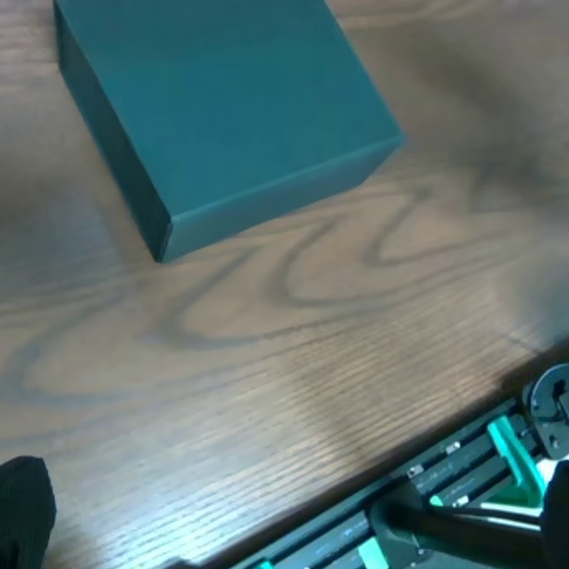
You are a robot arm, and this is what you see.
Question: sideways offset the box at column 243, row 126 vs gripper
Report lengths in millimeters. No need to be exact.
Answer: Left: 35 mm.

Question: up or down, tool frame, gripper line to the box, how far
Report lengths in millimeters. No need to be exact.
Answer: Up: 14 mm.

